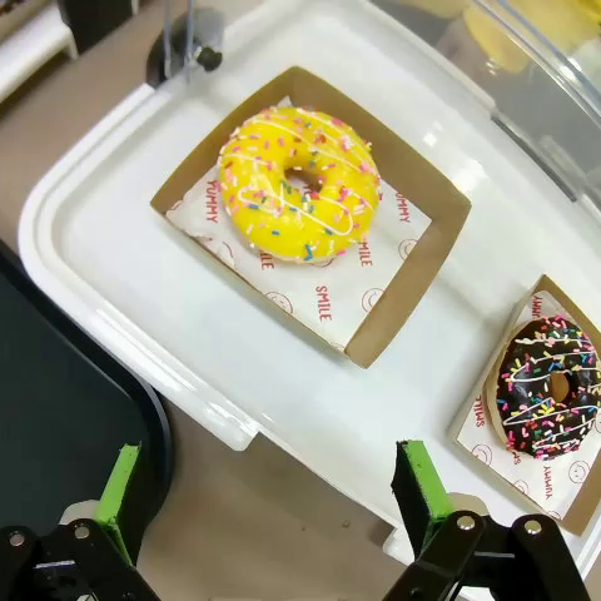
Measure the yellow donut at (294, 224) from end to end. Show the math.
Actual span ≈ 8.9 cm
Edges: (220, 184), (378, 184)
Span in the image = 378 − 220 = 158 px
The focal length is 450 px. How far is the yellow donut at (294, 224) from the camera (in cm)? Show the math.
Depth = focal length × actual span / span in the image = 450 × 8.9 / 158 = 25.3 cm
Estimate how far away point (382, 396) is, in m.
0.266
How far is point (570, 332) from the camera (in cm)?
26.0
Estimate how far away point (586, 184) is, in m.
0.301
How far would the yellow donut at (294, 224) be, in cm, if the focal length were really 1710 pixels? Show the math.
Depth = focal length × actual span / span in the image = 1710 × 8.9 / 158 = 96.3 cm
